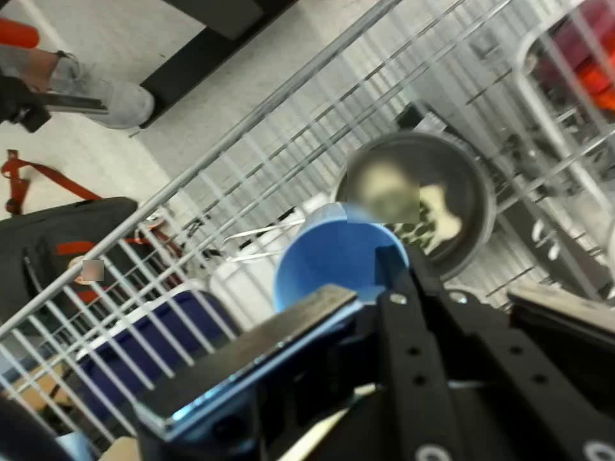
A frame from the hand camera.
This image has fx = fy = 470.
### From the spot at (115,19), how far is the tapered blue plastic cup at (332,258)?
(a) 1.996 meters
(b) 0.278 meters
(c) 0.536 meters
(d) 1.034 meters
(d)

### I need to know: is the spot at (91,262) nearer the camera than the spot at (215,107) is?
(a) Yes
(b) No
(a)

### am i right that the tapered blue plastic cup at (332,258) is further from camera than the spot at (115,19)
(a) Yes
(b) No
(b)

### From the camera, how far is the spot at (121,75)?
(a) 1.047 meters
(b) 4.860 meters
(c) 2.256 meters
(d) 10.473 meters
(a)

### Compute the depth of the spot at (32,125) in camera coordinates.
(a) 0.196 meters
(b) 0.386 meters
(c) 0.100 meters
(b)

